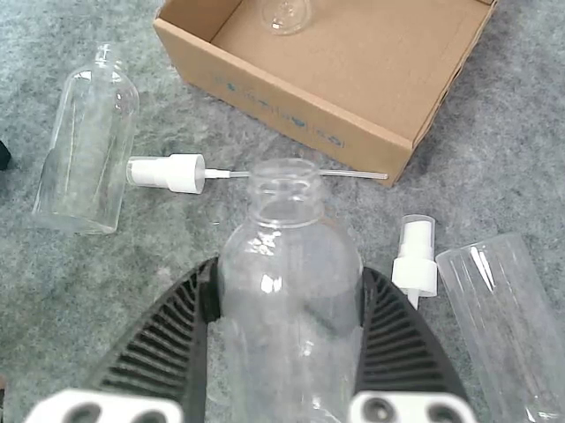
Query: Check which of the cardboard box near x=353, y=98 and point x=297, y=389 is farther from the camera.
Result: The cardboard box near x=353, y=98.
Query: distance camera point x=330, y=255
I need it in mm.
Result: 118 mm.
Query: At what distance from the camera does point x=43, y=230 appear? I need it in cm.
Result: 24.3 cm.
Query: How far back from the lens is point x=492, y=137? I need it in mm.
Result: 249 mm.
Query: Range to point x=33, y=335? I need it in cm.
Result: 22.5 cm.
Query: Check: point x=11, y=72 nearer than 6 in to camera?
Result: No.
